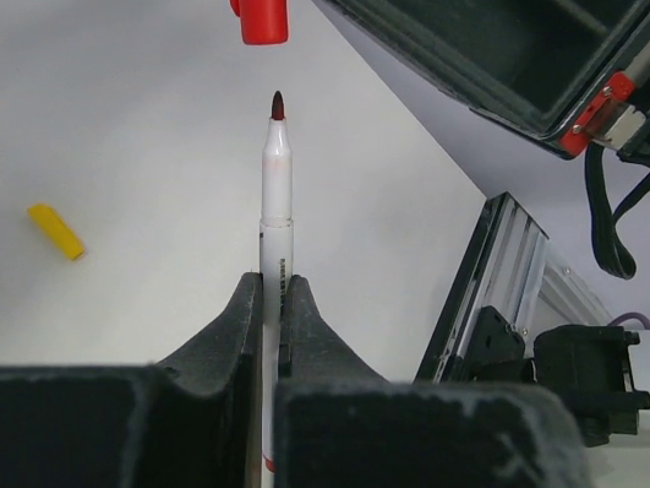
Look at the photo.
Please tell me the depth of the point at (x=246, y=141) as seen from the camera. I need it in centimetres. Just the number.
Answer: 42.4
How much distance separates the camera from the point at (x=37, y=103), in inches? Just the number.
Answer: 12.6
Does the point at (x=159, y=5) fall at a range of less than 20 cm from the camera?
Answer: no
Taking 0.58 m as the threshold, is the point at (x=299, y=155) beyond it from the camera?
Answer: no
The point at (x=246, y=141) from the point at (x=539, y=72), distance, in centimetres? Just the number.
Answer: 33.8
